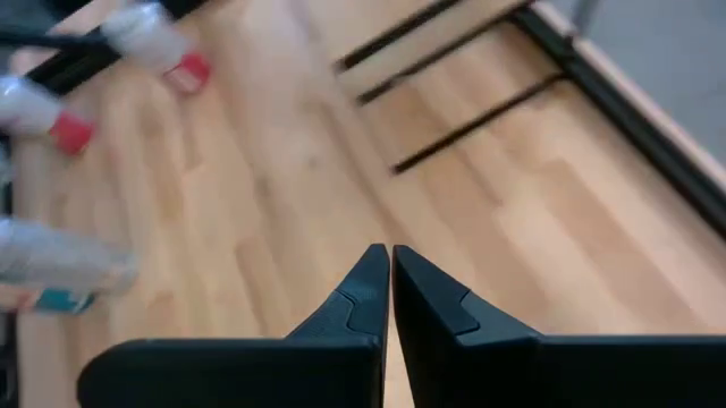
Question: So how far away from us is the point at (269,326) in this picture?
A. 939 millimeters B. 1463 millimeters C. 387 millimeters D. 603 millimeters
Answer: C.

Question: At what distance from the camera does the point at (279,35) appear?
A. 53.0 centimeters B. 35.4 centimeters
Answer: A.

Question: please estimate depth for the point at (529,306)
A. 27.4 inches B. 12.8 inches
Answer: B.

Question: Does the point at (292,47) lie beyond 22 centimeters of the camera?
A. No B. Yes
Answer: B.

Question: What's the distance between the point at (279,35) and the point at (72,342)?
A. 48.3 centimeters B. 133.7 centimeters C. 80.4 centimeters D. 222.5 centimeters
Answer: A.

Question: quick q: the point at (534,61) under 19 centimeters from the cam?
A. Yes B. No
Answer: B.

